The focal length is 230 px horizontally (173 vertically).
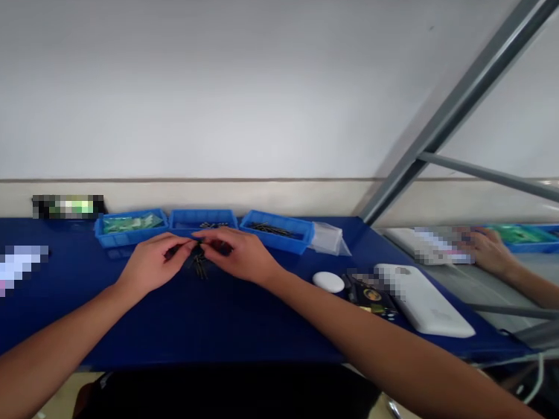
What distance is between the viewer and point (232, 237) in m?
0.351

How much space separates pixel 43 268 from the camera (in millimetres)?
329

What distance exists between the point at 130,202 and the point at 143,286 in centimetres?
30.9

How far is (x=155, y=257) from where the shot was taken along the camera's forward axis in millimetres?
306

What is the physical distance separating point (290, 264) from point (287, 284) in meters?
0.210

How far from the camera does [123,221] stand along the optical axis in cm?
41.1

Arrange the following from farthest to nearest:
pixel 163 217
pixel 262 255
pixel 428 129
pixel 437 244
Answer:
1. pixel 437 244
2. pixel 428 129
3. pixel 163 217
4. pixel 262 255

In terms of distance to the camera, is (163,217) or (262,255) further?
(163,217)

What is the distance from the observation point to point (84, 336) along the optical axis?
0.695 feet

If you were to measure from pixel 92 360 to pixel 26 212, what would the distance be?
0.441 m

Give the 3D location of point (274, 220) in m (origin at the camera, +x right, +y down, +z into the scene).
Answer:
(-0.013, 0.034, 0.560)

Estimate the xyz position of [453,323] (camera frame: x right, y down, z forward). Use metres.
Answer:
(0.233, 0.216, 0.423)

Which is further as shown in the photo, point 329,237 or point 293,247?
point 329,237

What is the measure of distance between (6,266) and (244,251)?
42.8 cm

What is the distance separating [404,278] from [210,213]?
39.0 centimetres

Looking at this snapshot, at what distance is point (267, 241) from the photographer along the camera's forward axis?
49.7 centimetres

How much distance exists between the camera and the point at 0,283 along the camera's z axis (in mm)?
258

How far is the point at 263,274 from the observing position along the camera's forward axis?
0.341 metres

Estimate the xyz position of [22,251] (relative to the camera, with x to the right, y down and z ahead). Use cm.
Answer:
(-46.6, 10.3, 29.4)

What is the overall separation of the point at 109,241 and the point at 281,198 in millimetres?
433

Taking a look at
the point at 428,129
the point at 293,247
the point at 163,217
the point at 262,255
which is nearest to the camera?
the point at 262,255

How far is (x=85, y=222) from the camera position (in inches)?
17.92
